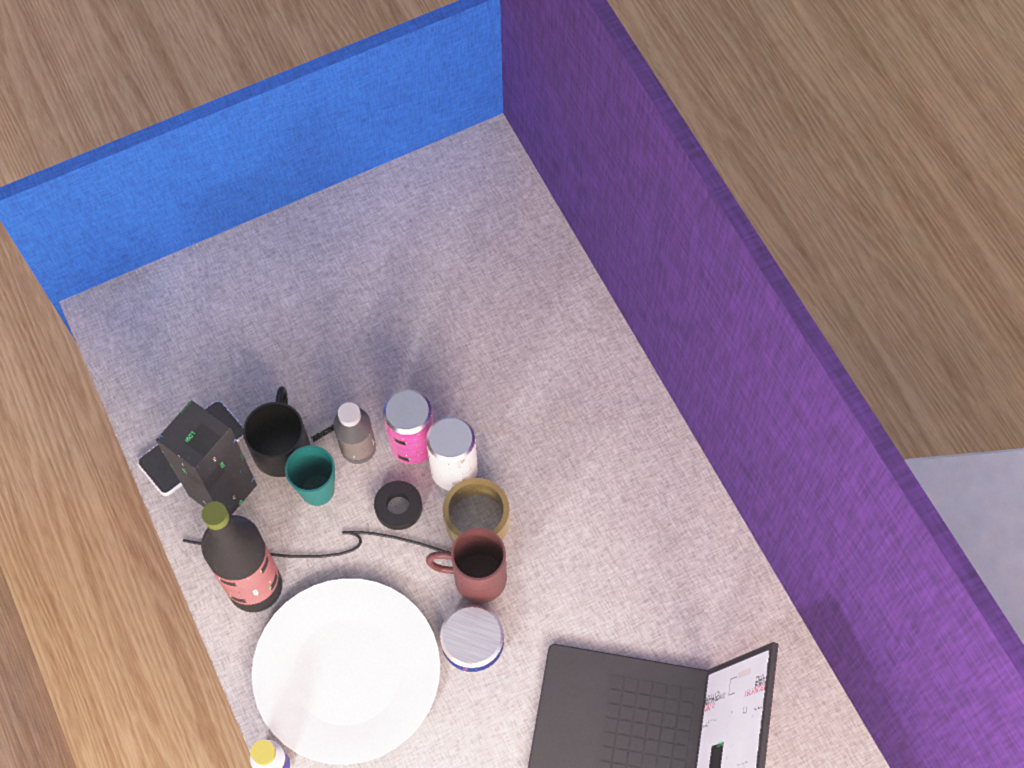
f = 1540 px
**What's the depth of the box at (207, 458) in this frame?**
It's about 1.97 m away.

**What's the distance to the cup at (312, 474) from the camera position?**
The depth is 2.17 m.

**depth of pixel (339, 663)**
Roughly 2.07 m from the viewpoint.

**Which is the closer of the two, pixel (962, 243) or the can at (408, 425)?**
the can at (408, 425)

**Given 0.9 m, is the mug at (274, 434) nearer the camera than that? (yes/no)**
no

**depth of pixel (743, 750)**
Roughly 1.87 m from the viewpoint.

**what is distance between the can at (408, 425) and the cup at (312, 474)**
0.18 m

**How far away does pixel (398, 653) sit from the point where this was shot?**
2.07 m, roughly.

